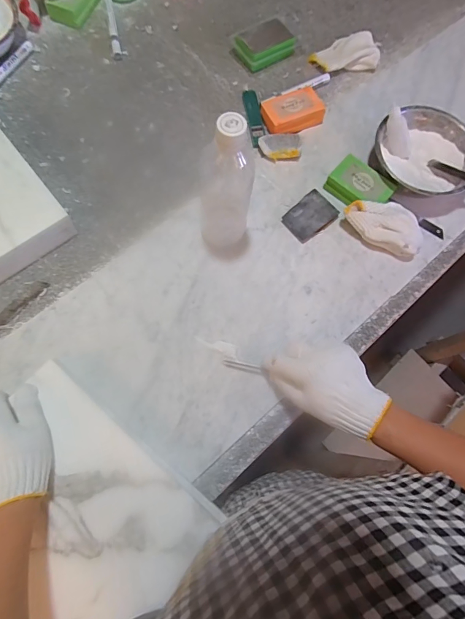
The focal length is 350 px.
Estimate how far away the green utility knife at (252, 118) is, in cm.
60.9
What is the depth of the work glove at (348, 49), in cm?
65.8
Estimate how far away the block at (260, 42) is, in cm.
63.7
